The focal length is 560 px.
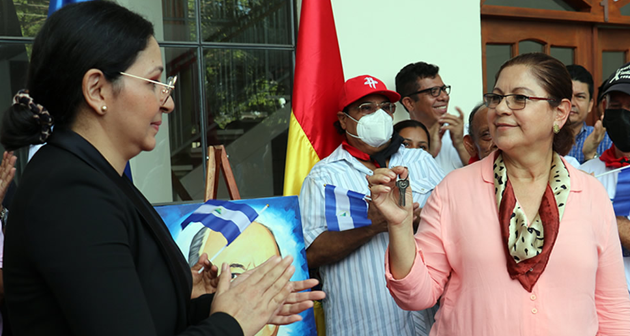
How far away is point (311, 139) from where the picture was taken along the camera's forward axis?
304 centimetres

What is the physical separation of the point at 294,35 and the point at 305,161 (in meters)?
0.89

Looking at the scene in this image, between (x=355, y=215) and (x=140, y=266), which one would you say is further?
(x=355, y=215)

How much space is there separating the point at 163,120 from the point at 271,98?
26.2 inches

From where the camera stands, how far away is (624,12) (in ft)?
15.2

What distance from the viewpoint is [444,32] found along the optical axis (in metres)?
3.70

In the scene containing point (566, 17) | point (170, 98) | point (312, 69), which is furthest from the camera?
point (566, 17)

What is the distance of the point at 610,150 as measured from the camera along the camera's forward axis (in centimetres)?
235

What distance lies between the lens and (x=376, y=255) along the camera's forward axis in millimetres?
2459

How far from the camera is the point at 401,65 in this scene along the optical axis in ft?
11.7

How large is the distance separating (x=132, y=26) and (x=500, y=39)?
3497mm

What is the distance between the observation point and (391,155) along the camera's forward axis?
8.86 feet

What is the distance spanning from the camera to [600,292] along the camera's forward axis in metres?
1.70

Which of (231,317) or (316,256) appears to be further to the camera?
(316,256)

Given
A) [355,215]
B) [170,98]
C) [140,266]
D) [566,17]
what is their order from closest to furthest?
1. [140,266]
2. [170,98]
3. [355,215]
4. [566,17]

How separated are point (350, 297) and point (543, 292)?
1.03m

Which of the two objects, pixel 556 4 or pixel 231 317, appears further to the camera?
pixel 556 4

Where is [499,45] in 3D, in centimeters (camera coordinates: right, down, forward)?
(137, -91, 415)

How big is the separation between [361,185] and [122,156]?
1.51 metres

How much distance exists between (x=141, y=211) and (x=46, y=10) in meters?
2.39

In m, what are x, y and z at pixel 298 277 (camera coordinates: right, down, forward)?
(-0.07, 0.46, 2.37)

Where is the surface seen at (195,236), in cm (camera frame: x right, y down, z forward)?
(-48, 28, 230)

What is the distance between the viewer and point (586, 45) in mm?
4457
